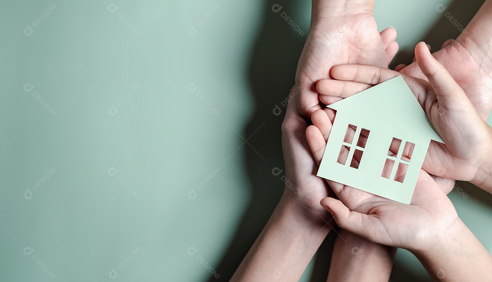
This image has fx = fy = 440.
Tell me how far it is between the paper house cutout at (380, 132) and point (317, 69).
The distance is about 0.076 meters.
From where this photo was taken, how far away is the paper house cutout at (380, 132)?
About 0.378 meters from the camera.
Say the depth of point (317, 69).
Looks like 0.387 meters.
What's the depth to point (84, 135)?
I'd say 0.461 meters.
